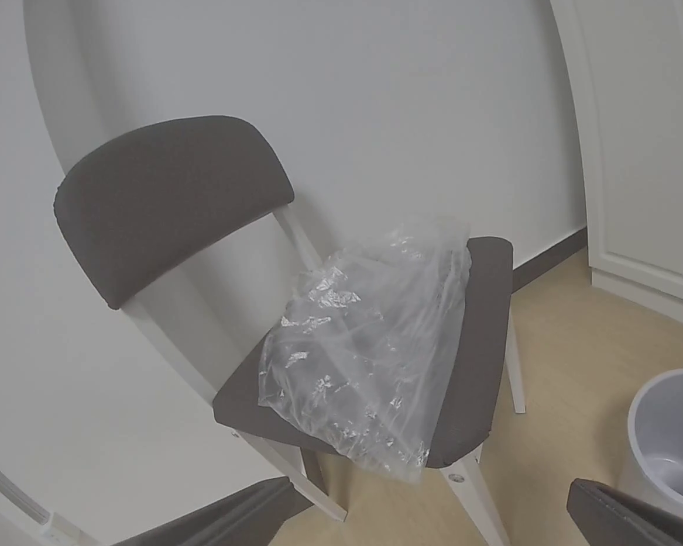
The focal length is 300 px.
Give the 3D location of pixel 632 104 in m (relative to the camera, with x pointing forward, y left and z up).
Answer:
(0.461, -0.626, 0.445)

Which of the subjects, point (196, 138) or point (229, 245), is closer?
point (196, 138)

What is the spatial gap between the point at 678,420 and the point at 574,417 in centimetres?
24.7

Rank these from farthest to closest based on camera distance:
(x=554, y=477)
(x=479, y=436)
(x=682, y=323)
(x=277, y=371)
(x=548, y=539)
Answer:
(x=682, y=323), (x=554, y=477), (x=548, y=539), (x=277, y=371), (x=479, y=436)

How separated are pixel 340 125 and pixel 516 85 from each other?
575mm

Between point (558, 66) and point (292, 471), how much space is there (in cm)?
138.8

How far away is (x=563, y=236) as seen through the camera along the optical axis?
0.977m

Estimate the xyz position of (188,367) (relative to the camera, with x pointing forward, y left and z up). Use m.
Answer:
(0.401, 0.217, -0.121)

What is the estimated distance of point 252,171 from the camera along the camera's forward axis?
1.790ft

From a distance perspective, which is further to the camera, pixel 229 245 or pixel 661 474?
pixel 229 245

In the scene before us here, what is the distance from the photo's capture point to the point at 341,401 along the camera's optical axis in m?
0.203

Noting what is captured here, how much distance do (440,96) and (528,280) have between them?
2.323 feet

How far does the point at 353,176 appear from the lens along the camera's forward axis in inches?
30.08

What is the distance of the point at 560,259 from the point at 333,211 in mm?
901

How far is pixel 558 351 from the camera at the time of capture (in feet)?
2.166

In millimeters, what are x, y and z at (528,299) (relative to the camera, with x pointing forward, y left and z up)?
(918, -642, -74)

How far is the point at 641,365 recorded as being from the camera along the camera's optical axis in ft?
1.555

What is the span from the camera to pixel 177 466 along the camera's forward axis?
51.5cm

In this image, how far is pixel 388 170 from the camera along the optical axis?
0.778 m

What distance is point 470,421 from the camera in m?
0.183

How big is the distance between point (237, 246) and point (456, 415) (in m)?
0.654

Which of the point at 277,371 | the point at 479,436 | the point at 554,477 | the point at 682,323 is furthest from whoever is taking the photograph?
the point at 682,323

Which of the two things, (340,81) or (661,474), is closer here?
(661,474)
